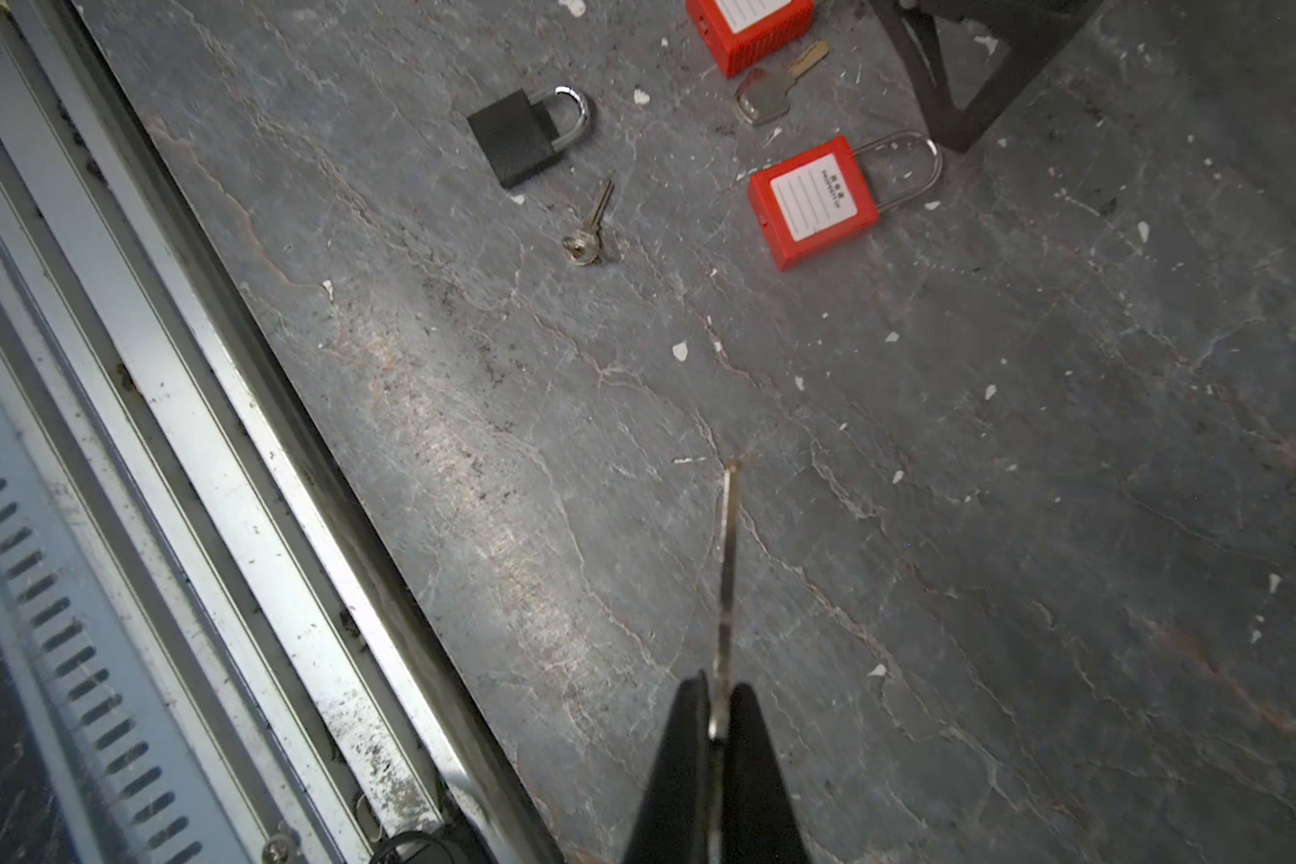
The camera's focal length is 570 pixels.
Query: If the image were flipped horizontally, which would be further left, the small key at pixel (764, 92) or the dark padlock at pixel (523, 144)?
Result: The small key
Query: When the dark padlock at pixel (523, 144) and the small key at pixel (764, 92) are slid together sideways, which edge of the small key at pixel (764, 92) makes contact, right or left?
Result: Left
